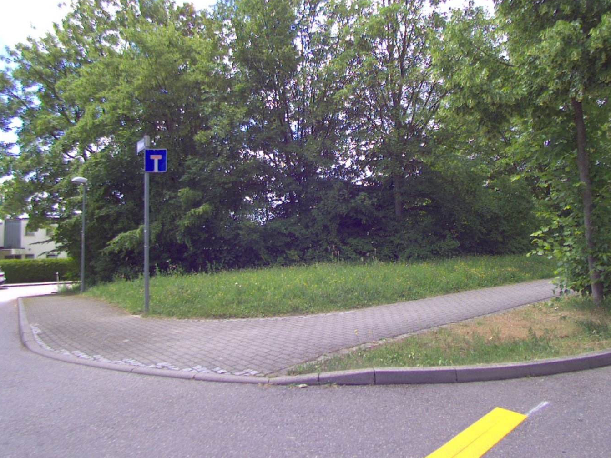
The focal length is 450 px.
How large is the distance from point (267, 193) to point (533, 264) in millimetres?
9212

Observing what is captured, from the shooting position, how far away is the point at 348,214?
19.0 metres

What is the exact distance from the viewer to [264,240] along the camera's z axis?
55.6 ft

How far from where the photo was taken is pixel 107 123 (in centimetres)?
1875

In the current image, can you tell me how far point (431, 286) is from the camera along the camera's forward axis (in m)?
9.42

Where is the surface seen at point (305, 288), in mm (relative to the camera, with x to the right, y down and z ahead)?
(4, 1088, 8652)

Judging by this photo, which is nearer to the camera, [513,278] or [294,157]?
[513,278]

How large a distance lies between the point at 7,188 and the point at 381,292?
76.1ft

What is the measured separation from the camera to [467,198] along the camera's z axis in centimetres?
1876

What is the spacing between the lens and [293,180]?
58.5ft

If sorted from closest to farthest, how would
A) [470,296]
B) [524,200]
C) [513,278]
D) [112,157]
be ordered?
[470,296] < [513,278] < [112,157] < [524,200]

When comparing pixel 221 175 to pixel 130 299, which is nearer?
pixel 130 299

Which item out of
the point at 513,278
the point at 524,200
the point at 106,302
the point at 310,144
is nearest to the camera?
the point at 106,302

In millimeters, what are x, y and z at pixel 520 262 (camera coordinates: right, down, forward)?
(6263, 929, 13338)

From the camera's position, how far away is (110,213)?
54.7ft

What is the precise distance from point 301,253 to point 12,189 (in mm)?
15747

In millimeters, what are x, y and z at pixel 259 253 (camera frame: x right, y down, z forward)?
(-1747, 879, 16937)

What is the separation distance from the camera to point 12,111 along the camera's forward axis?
65.9 feet

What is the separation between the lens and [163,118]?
19.1 meters

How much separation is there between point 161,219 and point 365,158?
11.1 meters

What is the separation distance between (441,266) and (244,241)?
712 cm

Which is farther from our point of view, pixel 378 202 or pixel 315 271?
pixel 378 202

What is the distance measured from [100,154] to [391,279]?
503 inches
